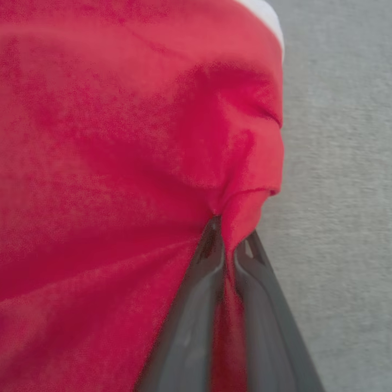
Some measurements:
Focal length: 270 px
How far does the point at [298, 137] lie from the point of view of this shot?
I'd estimate 4.2in.
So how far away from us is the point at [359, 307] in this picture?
The point at [359, 307] sits about 3.7in away.
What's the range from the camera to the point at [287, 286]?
About 3.7in from the camera.
